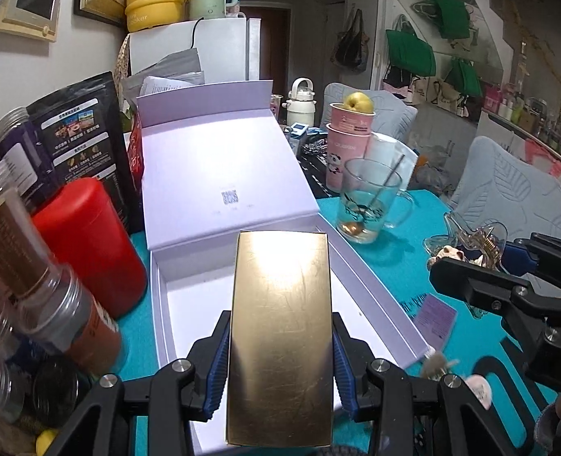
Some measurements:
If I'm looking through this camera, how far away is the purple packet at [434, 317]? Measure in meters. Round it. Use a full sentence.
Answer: Seen from the camera, the purple packet at [434, 317] lies at a depth of 0.25 m.
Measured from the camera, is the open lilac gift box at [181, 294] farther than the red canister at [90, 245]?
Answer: yes
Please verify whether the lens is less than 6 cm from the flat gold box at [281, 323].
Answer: no
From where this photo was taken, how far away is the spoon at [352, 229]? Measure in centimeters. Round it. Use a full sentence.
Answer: The distance from the camera to the spoon at [352, 229] is 36 cm.
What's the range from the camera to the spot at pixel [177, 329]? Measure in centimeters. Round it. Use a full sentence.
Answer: Measured from the camera, the spot at pixel [177, 329] is 24 cm away.
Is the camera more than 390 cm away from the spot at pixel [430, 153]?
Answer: no
